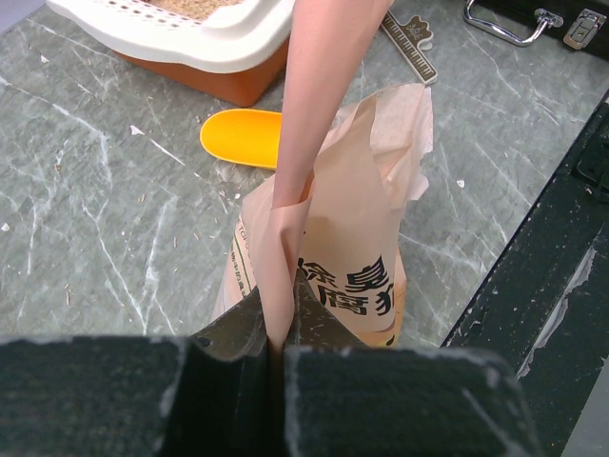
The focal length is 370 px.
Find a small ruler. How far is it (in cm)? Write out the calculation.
Location: (411, 37)
Opposite edges: (401, 53), (431, 32)
Span in the image = √((431 - 401)² + (53 - 32)²) = 37 px
Actual span ≈ 4.4 cm
Depth = focal length × actual span / span in the image = 370 × 4.4 / 37 = 44.0 cm
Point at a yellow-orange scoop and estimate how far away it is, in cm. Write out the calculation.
Location: (242, 137)
Opposite edges: (236, 162), (243, 108)
Span in the image = √((243 - 236)² + (162 - 108)²) = 54 px
Actual span ≈ 6.1 cm
Depth = focal length × actual span / span in the image = 370 × 6.1 / 54 = 41.8 cm
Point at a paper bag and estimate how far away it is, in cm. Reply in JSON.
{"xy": [349, 213], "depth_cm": 14.6}
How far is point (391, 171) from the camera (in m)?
0.223
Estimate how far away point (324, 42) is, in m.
0.069
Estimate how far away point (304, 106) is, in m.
0.074
